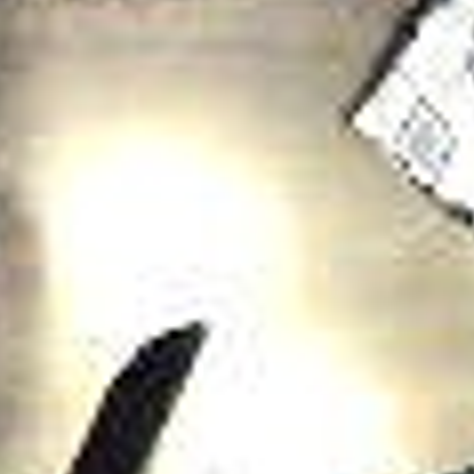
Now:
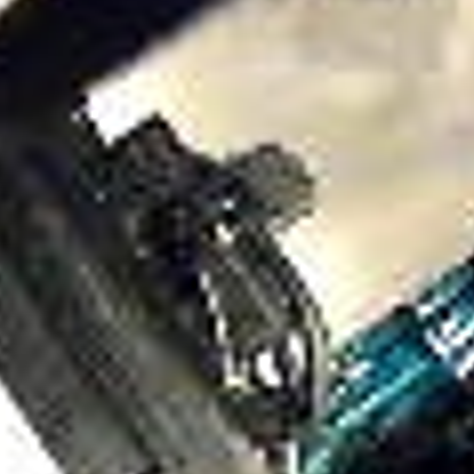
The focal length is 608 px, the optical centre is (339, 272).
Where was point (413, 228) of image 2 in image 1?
out of view
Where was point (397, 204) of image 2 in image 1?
[473, 379]
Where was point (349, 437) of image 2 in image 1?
out of view
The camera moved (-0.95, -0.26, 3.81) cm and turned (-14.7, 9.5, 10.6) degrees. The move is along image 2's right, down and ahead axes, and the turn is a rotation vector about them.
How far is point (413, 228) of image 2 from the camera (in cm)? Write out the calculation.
Match in image 1: out of view, so can't triangulate
Estimated depth ≈ 31.9 cm
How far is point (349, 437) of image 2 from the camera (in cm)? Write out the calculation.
Match in image 1: out of view, so can't triangulate
Estimated depth ≈ 45.3 cm
